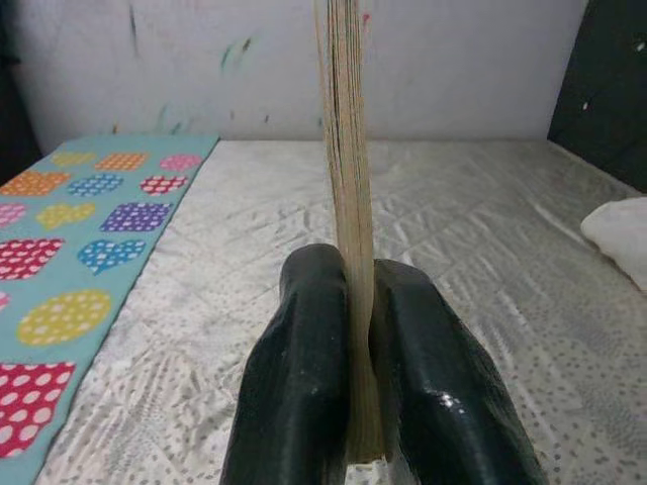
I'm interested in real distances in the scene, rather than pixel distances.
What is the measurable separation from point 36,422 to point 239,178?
0.767 meters

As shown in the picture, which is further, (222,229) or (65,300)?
(222,229)

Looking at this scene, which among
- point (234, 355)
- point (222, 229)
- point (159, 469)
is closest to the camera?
point (159, 469)

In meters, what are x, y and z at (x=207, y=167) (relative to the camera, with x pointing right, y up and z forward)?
(-0.352, 0.218, 1.213)

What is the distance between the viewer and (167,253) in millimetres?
824

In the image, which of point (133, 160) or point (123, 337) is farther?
point (133, 160)

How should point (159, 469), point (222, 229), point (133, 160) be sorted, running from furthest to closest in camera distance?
point (133, 160)
point (222, 229)
point (159, 469)

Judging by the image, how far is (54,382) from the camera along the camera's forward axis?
0.551m

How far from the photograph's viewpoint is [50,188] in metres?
1.049

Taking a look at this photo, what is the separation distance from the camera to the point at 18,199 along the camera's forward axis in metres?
0.991

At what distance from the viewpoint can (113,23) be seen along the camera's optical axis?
49.61 inches

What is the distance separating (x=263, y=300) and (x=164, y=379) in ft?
0.666

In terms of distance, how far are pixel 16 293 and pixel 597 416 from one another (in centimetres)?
90.7

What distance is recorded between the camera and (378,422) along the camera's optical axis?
8.2cm

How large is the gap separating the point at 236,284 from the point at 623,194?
1.058 m

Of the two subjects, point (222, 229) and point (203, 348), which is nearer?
point (203, 348)

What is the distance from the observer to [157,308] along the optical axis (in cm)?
68.3

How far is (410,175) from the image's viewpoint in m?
1.197

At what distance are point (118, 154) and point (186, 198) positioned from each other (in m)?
0.395

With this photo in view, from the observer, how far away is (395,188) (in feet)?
3.654

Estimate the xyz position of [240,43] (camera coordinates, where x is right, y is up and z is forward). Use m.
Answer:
(-0.278, 0.631, 1.311)

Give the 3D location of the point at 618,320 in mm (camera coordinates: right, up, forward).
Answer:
(486, -133, 682)

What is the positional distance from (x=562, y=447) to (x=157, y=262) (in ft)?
2.338
